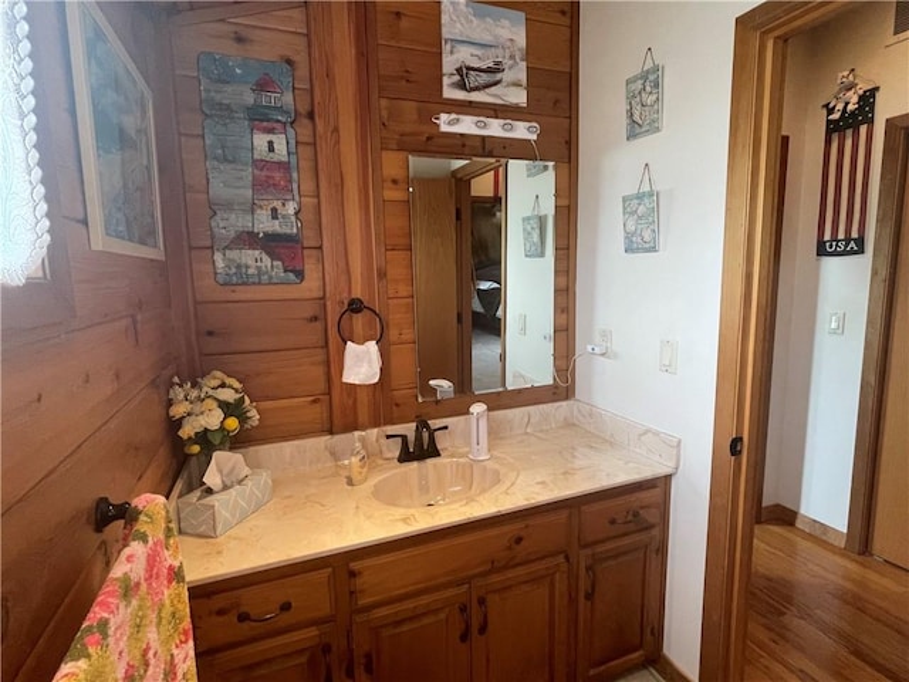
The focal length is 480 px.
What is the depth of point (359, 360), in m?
1.68
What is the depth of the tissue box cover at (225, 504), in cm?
130.8
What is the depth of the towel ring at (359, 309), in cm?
173.2
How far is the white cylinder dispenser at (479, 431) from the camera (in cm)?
182.5
